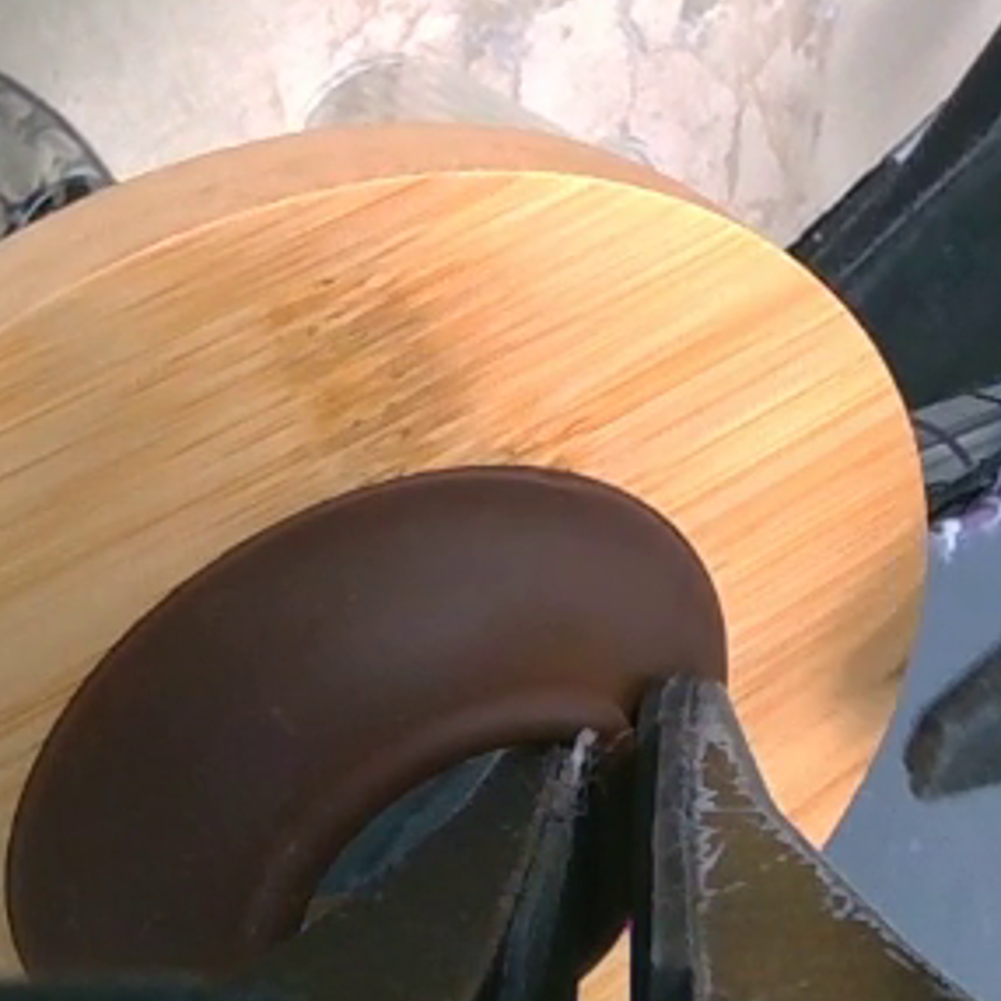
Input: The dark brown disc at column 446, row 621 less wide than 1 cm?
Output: no
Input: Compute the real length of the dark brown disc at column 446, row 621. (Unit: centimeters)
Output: around 6.0 cm
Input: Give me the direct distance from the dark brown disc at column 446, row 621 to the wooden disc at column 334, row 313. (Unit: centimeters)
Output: around 2.7 cm
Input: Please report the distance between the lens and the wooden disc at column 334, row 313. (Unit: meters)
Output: around 0.109 m
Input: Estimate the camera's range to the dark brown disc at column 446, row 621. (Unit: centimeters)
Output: around 12.1 cm
